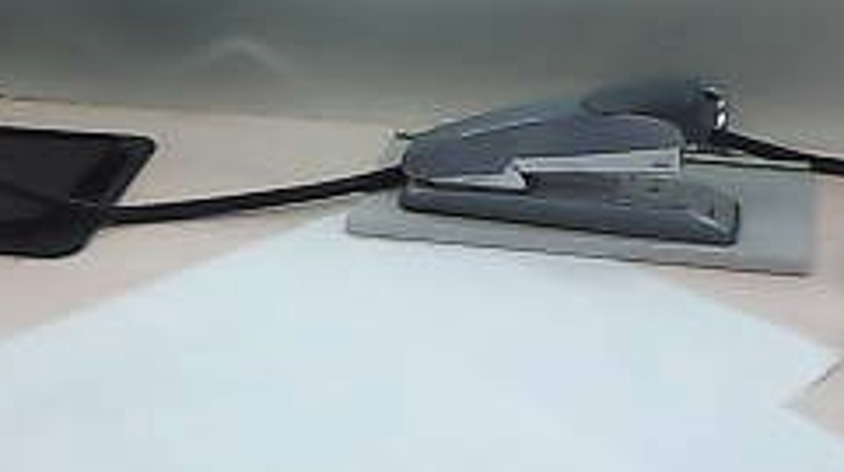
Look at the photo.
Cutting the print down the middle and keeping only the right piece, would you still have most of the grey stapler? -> Yes
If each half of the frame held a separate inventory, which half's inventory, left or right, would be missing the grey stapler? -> Left
